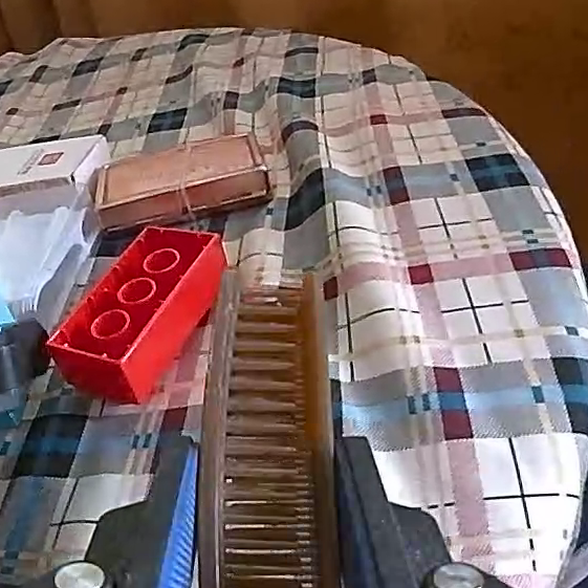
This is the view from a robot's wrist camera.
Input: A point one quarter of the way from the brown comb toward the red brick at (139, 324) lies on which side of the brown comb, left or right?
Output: left
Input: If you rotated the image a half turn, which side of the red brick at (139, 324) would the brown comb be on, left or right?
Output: left
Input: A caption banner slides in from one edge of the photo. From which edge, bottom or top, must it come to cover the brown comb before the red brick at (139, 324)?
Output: bottom
